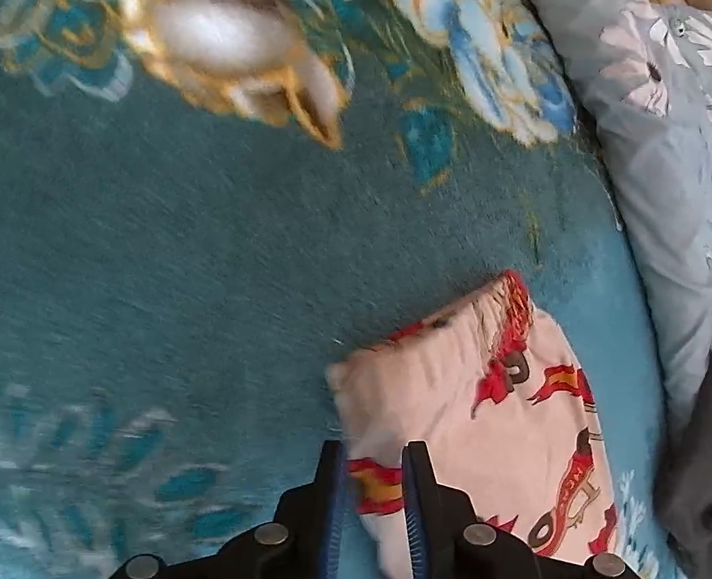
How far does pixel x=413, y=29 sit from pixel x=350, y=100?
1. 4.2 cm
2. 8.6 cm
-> 2.
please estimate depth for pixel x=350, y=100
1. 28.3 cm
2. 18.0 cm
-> 2.
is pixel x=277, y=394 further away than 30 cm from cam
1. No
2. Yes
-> 1.
